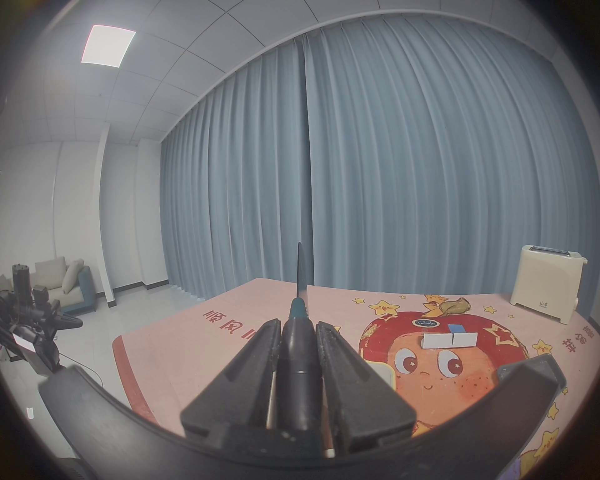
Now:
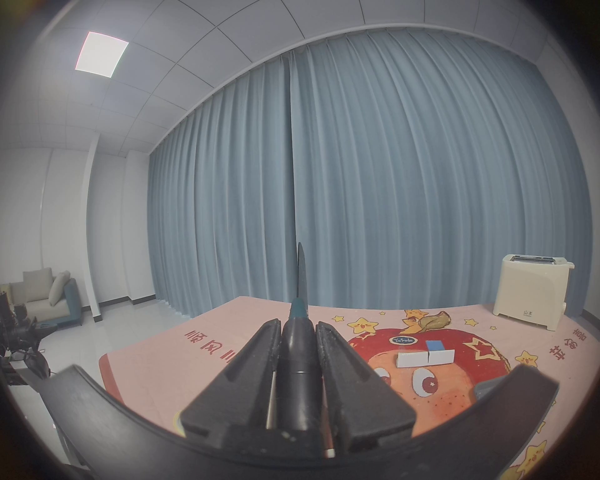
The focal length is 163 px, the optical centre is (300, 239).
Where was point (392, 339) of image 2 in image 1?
[414, 322]
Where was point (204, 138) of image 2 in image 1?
[217, 123]
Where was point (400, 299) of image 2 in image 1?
[416, 285]
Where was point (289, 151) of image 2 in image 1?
[305, 134]
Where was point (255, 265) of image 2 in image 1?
[270, 249]
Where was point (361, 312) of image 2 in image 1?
[381, 295]
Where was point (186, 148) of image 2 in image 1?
[198, 134]
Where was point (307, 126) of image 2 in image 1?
[324, 109]
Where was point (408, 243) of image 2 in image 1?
[426, 230]
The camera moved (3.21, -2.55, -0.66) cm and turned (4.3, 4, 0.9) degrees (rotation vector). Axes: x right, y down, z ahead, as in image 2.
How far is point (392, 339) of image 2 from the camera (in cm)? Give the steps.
Same point in image 1: (414, 322)
Lens distortion: too large to triangulate
Depth by eye ≈ 31.8 cm
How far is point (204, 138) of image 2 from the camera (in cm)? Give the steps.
Same point in image 1: (217, 123)
Lens distortion: too large to triangulate
Depth by eye ≈ 149.1 cm
